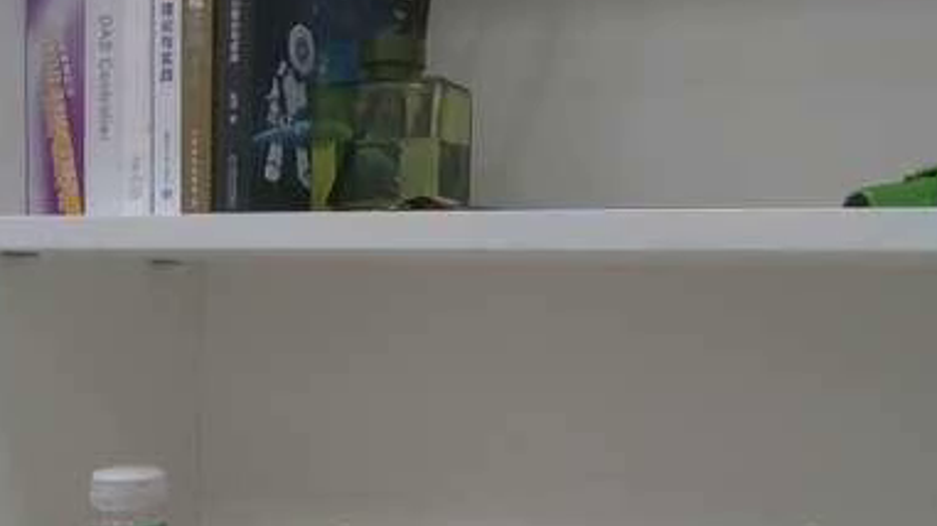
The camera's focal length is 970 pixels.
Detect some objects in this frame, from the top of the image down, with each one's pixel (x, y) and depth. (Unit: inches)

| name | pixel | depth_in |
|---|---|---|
| white robot | [286, 131] | 22.3 |
| green glass bottle | [399, 136] | 22.5 |

